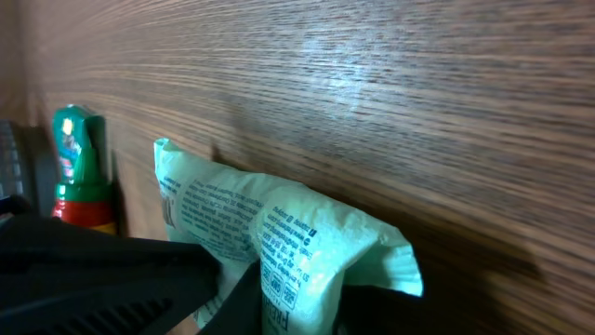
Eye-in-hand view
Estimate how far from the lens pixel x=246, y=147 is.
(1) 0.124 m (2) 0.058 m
(1)
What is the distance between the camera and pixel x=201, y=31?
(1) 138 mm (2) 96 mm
(1)
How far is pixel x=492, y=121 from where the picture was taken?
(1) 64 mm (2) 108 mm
(1)
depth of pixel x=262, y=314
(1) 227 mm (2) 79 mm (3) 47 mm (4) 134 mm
(2)
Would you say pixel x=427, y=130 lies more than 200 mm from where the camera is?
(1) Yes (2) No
(2)
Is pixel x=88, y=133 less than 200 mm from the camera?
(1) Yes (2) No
(2)
